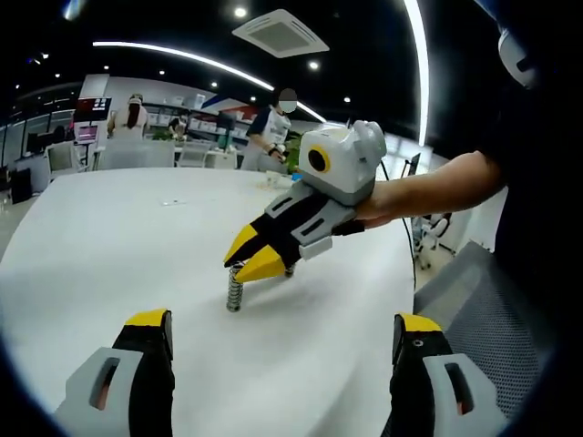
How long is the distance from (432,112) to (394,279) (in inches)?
159.73

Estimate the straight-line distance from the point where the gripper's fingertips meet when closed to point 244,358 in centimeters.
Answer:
8.2

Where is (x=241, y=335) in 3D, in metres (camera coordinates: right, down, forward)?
(-0.047, 0.111, 0.169)

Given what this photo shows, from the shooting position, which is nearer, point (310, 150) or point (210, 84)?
point (310, 150)

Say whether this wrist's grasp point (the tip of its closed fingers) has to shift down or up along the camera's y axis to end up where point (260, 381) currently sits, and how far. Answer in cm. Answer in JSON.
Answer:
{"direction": "down", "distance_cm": 7.5}

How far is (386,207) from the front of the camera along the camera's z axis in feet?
0.664

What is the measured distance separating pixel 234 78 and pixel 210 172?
4673 mm

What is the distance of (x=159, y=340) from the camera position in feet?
0.200

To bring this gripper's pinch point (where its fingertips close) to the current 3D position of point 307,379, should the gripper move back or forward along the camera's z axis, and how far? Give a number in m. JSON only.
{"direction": "forward", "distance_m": 0.019}

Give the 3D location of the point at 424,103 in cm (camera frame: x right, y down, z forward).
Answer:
(214.2, -192.2, 198.6)

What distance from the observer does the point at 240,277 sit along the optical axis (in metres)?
0.171

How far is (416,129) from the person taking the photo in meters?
3.447

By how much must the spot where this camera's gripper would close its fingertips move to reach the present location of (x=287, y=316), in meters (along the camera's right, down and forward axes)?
(-0.005, 0.049, 0.096)

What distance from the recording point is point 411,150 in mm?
3863

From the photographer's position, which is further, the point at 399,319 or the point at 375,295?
the point at 375,295

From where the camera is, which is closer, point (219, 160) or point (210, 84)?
point (219, 160)

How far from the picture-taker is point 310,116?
5014 mm

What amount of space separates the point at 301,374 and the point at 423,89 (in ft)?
10.609

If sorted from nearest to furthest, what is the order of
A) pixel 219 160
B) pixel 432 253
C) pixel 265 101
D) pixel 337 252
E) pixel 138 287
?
pixel 138 287 → pixel 337 252 → pixel 219 160 → pixel 432 253 → pixel 265 101

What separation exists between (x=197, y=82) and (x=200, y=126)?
1247 mm

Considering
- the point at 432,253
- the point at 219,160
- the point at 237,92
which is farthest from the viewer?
the point at 237,92

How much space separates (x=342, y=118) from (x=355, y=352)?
5.415m

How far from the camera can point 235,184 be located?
32.98 inches

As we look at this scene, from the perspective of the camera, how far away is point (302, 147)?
7.28 inches

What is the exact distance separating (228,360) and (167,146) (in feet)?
4.021

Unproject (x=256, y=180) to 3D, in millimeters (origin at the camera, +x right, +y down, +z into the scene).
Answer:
(-182, -255, 1063)

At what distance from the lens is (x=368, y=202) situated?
19.6cm
